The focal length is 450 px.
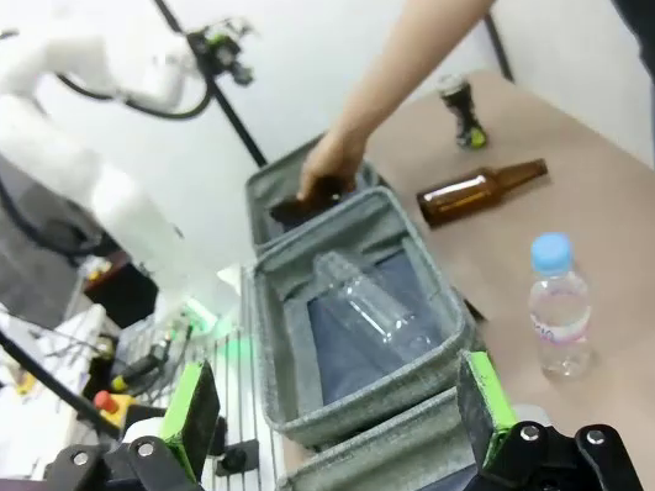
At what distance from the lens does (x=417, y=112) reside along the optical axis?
966 millimetres

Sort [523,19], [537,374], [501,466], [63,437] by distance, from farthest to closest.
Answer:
[523,19], [63,437], [537,374], [501,466]

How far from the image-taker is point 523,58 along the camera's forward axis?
4.838 ft

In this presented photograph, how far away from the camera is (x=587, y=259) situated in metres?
0.475

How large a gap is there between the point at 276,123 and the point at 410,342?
3.594 ft

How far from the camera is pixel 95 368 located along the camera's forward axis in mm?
1001

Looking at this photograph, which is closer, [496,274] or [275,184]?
[496,274]

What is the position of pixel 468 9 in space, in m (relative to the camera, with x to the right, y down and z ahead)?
(0.175, -0.292, 0.485)

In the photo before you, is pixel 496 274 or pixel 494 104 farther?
pixel 494 104

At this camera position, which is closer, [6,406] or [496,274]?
[496,274]

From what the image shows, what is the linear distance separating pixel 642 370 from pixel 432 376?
0.213m

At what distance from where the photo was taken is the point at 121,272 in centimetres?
229.0

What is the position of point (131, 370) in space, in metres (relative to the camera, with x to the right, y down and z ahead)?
(-0.463, 0.297, 0.966)

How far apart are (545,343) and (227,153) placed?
1298 mm

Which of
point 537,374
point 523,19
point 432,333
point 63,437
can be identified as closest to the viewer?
point 537,374

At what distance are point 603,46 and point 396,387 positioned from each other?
141.7cm

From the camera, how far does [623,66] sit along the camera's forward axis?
1198 mm

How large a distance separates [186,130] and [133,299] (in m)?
1.267

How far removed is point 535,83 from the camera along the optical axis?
1.514 m

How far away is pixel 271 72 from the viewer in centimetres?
134.1

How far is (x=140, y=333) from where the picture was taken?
1120 millimetres

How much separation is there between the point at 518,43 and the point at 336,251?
4.365 feet

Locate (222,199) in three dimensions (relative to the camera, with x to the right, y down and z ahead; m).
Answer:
(-0.382, -0.168, 1.602)
